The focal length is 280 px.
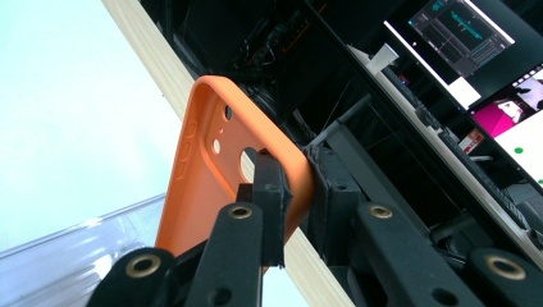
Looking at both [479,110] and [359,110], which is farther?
[359,110]

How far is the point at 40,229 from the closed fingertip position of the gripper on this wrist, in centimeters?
19.0

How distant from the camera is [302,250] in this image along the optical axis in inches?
14.33

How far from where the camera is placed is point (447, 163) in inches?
32.57

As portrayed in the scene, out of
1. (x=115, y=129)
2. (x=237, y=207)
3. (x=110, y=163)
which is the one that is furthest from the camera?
(x=115, y=129)

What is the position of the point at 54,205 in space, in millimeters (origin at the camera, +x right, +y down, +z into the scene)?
(-159, 39, 203)

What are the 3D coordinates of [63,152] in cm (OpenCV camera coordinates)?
(-17.3, 0.0, 23.1)

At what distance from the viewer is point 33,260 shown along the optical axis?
128mm

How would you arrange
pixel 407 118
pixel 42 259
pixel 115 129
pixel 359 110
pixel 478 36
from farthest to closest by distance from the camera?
1. pixel 359 110
2. pixel 478 36
3. pixel 407 118
4. pixel 115 129
5. pixel 42 259

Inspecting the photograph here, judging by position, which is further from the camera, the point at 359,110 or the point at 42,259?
the point at 359,110

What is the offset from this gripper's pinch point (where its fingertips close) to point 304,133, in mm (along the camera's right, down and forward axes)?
(222, -141, 1827)

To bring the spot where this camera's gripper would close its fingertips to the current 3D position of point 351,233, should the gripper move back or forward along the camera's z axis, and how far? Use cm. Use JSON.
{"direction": "back", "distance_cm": 3.9}

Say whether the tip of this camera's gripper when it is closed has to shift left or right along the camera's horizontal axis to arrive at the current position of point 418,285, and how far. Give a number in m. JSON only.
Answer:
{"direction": "right", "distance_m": 0.016}

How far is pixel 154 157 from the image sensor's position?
286mm

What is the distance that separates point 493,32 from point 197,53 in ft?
4.612

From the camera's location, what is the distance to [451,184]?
80.2 cm

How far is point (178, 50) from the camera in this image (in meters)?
1.580

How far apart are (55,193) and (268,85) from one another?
6.262 ft

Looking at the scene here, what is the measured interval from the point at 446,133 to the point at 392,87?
1.022 ft

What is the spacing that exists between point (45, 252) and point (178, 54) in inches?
63.27

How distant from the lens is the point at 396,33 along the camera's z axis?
130.1 cm

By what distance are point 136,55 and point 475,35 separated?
4.430 feet

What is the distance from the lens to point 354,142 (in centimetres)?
153.9

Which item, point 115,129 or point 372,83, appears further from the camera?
point 372,83

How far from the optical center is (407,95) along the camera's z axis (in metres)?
1.178

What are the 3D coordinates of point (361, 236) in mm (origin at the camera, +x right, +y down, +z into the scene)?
(22, 20, 66)

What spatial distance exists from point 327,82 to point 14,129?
4.767 ft
